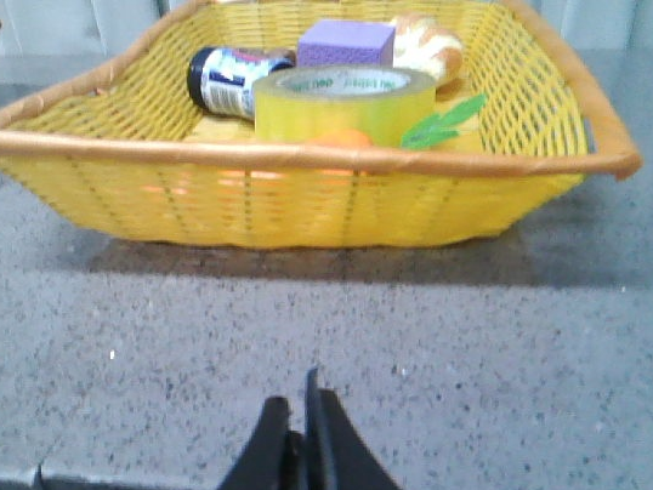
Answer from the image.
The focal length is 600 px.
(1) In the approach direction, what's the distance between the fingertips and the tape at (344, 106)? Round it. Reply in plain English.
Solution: Roughly 24 cm.
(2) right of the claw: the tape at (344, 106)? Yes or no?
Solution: yes
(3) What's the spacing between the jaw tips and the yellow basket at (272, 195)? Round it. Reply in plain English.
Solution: About 18 cm from the yellow basket at (272, 195).
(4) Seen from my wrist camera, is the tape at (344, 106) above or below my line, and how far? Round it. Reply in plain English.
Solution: 4 cm up in the wrist view.
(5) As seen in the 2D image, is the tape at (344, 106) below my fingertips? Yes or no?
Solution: No.
